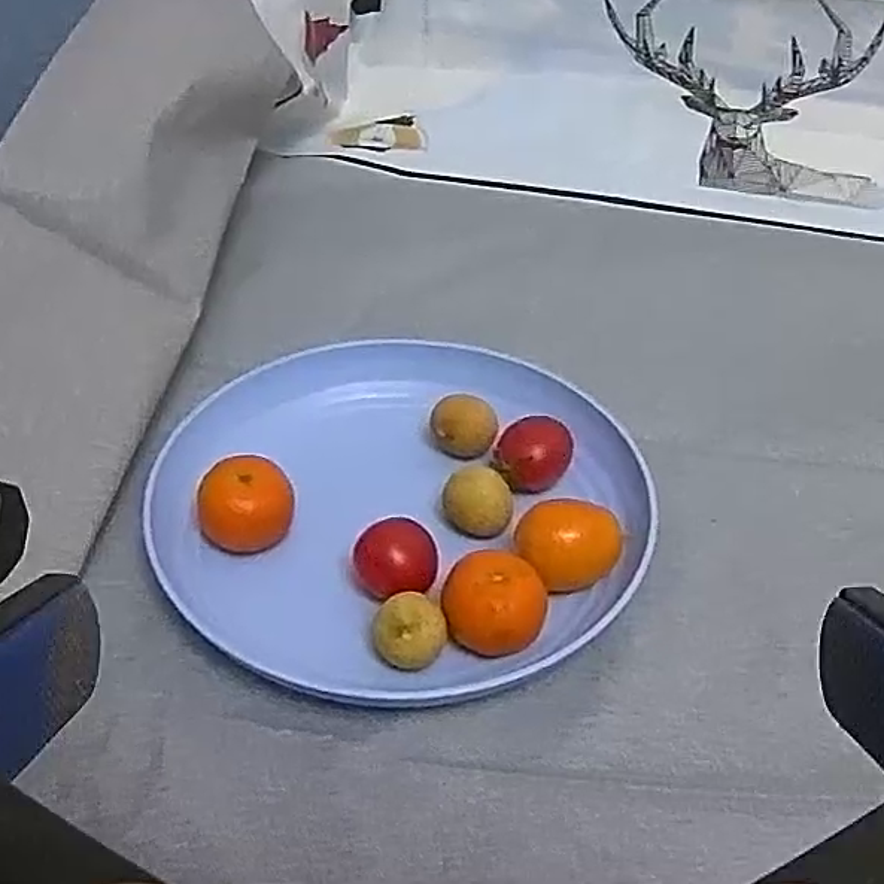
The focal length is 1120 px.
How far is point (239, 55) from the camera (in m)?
0.549
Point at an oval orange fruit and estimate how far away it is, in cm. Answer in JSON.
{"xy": [491, 602], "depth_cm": 36.8}
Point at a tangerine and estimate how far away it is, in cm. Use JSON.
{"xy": [243, 495], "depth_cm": 40.3}
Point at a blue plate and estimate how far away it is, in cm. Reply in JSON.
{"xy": [342, 413], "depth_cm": 47.7}
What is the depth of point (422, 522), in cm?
40.0
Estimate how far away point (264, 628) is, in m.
0.382
